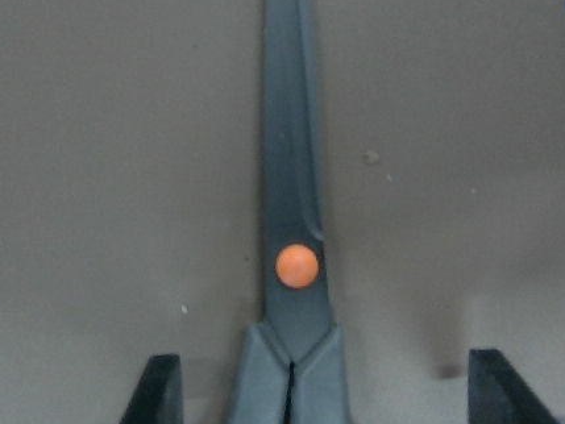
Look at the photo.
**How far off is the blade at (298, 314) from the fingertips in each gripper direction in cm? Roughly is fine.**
Move the gripper 1cm to the left, 2cm up and 1cm back.

